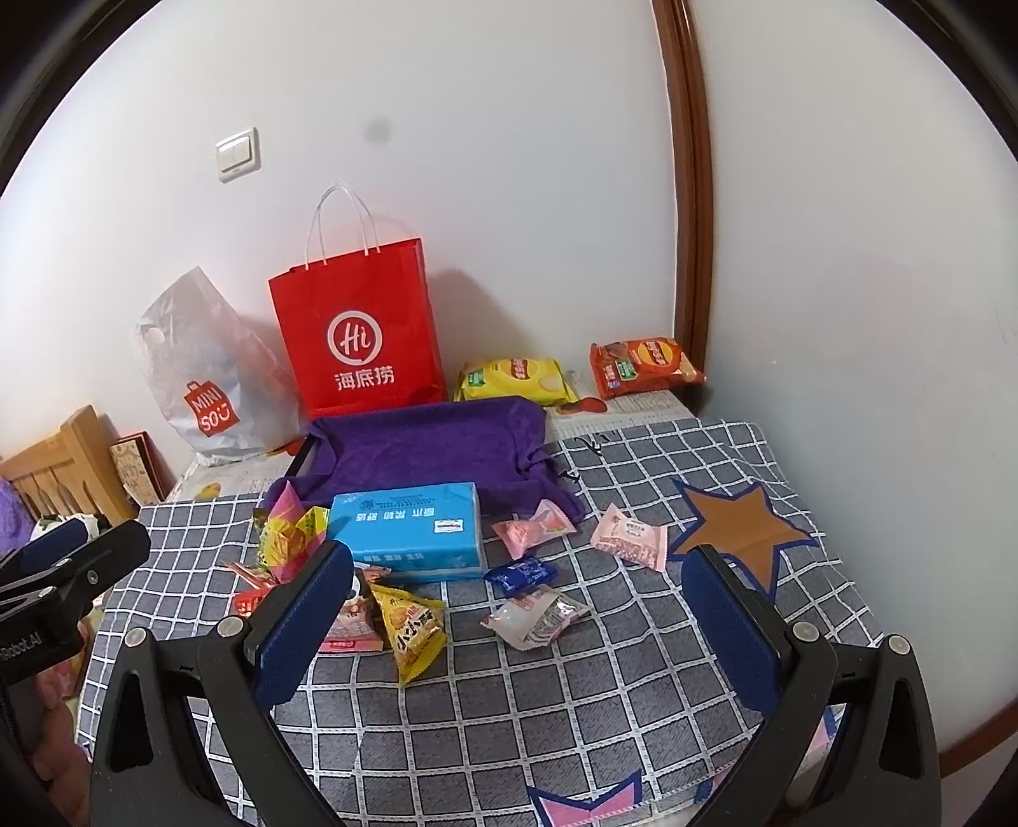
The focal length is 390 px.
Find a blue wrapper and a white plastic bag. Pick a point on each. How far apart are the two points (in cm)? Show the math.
Blue wrapper: pixel (528, 572), depth ≈ 32.1 cm
White plastic bag: pixel (217, 383), depth ≈ 46.3 cm
Gap across the image ≈ 50.1 cm
Depth gap = 46.3 − 32.1 = 14.2 cm
Total distance = √(gap across the image² + depth gap²) = √(50.1² + 14.2²) = 52.1 cm
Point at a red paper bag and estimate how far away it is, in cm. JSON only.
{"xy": [355, 314], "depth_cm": 50.2}
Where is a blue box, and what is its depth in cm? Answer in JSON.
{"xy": [422, 532], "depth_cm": 33.5}
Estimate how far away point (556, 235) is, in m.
0.61
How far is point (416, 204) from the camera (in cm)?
54.9
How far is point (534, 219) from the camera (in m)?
0.59
